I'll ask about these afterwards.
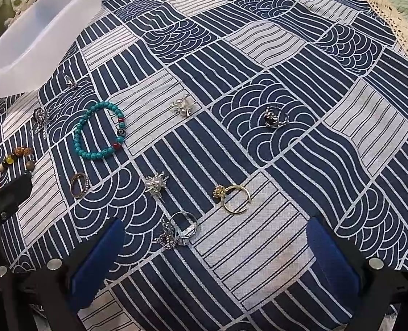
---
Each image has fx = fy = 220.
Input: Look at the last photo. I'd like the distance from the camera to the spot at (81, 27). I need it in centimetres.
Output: 27.5 cm
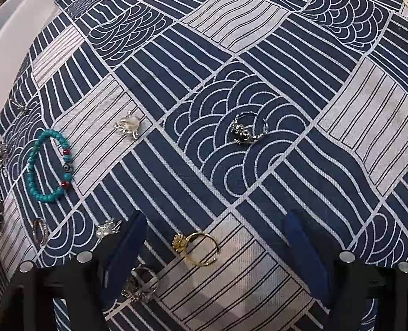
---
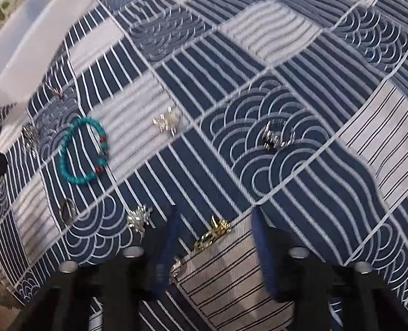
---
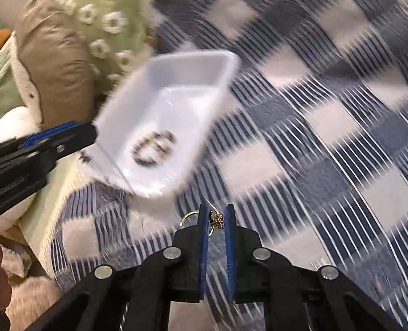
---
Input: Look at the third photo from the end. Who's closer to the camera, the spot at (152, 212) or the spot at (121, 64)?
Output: the spot at (152, 212)
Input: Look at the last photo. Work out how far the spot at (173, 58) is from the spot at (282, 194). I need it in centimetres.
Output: 32.8 cm
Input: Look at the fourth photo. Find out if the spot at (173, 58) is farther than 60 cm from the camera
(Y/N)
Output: N
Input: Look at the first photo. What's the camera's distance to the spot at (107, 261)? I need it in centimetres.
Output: 8.8 cm
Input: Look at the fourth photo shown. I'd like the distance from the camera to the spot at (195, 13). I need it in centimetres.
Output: 36.2 cm
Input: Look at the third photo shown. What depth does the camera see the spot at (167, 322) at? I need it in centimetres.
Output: 13.0 cm
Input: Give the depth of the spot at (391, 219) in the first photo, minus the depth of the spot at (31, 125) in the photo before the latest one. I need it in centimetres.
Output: -7.2 cm
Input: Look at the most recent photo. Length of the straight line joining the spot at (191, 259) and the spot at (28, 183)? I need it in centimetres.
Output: 8.9 cm
